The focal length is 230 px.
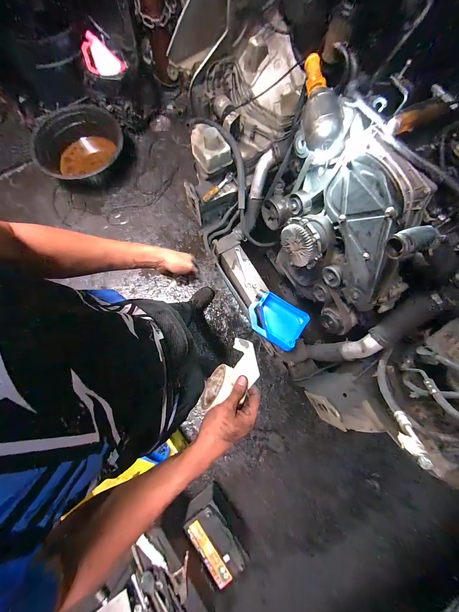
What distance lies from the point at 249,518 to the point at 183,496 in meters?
0.38

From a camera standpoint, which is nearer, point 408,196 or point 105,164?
point 408,196

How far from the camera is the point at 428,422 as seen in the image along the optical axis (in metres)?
0.75

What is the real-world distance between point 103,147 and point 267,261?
1521 millimetres

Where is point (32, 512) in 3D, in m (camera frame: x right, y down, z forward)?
(-0.151, 0.159, 0.175)

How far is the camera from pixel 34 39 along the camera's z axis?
51.08 inches

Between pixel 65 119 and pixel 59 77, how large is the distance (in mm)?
227

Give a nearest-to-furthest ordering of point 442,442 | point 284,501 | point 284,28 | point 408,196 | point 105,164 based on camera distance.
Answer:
1. point 408,196
2. point 442,442
3. point 284,28
4. point 284,501
5. point 105,164

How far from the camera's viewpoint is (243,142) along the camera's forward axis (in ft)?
3.30

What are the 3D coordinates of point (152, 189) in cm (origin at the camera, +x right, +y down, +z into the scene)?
(-56.9, -85.3, 167.3)

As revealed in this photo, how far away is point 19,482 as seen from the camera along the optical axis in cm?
16.9

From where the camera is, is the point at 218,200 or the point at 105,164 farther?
the point at 105,164

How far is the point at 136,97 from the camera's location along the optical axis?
5.473ft

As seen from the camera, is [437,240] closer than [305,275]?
Yes

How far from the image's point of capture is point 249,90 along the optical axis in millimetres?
949

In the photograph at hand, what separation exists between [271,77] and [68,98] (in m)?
1.55

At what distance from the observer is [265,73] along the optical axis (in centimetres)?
89.0

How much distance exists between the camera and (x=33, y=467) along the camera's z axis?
0.18 meters

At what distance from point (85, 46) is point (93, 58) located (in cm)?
5.6

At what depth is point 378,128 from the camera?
472 millimetres

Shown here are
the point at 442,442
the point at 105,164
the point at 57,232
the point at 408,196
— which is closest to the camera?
the point at 57,232

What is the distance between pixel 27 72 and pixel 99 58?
18.08 inches

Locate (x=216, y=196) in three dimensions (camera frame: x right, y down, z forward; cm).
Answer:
(-5.5, -46.0, 95.1)
